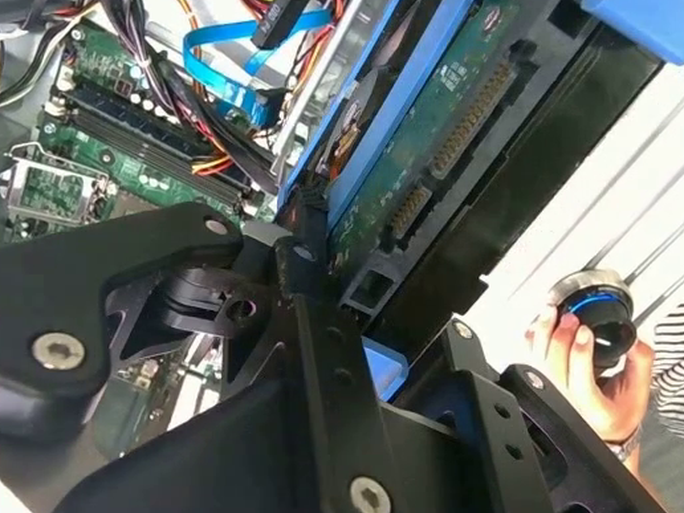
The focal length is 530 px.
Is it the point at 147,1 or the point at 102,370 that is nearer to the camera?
the point at 102,370

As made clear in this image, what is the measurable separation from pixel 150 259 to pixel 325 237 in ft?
0.19

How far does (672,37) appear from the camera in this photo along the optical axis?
3.56 inches

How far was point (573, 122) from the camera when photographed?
0.10 m

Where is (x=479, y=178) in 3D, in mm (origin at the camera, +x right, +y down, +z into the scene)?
(28, -16, 110)

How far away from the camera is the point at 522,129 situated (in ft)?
0.34

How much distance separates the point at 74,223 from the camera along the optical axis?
405 millimetres

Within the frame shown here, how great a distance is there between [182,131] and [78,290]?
315mm

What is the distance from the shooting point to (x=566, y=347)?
0.43 m

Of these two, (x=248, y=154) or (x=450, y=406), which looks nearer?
(x=450, y=406)

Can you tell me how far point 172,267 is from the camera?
0.10m

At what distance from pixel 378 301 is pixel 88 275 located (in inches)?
2.59

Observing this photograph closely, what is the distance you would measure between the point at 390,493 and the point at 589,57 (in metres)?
0.08

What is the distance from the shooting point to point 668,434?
1777 millimetres

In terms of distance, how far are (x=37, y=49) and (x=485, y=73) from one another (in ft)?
1.15

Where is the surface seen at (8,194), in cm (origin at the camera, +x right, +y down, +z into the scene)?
(-24.1, -4.5, 36.8)

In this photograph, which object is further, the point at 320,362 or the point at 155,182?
the point at 155,182

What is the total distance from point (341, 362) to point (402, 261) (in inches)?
1.59

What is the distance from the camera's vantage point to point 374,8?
0.22m

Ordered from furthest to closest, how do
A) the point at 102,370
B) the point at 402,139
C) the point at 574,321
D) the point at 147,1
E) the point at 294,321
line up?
the point at 574,321 > the point at 147,1 > the point at 402,139 > the point at 294,321 > the point at 102,370

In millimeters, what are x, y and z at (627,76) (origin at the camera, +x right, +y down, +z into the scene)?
(53, -33, 100)

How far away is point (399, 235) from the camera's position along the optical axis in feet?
0.38

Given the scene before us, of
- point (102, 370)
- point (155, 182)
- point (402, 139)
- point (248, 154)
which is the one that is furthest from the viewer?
point (155, 182)
